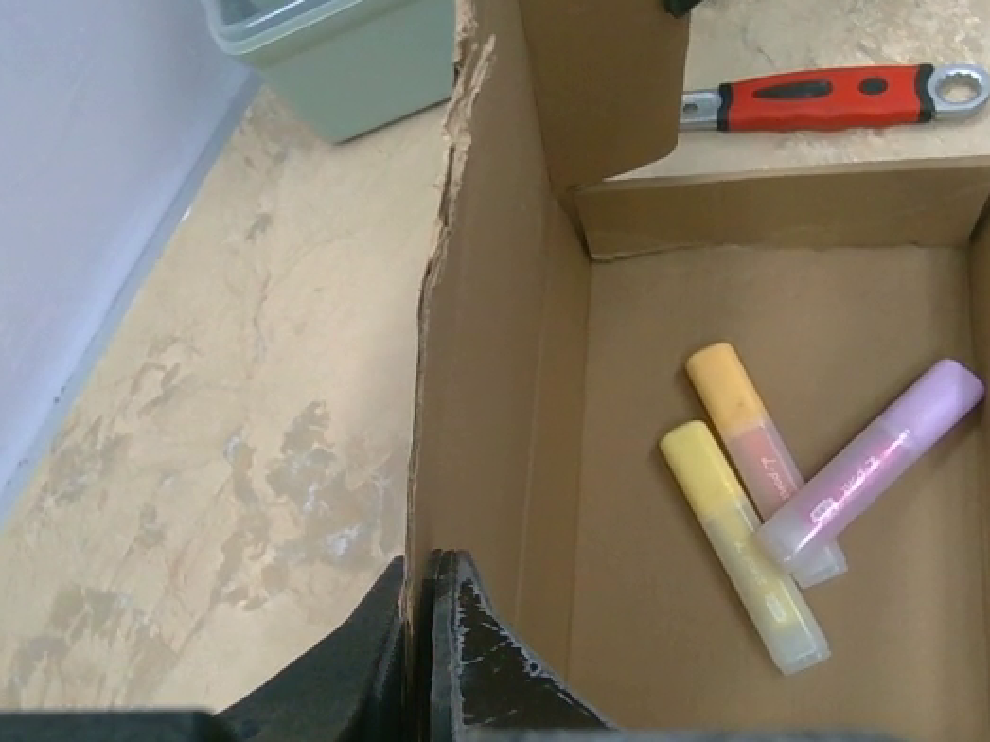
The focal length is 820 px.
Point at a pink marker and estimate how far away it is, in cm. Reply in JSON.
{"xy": [941, 396], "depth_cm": 34.1}
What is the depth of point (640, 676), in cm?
36.9
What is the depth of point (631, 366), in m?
0.41
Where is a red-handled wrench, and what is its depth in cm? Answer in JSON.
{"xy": [898, 93], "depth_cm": 42.6}
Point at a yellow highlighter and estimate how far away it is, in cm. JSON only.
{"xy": [769, 593], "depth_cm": 34.9}
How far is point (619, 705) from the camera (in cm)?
36.8
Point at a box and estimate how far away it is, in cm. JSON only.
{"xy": [841, 267], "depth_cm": 39.1}
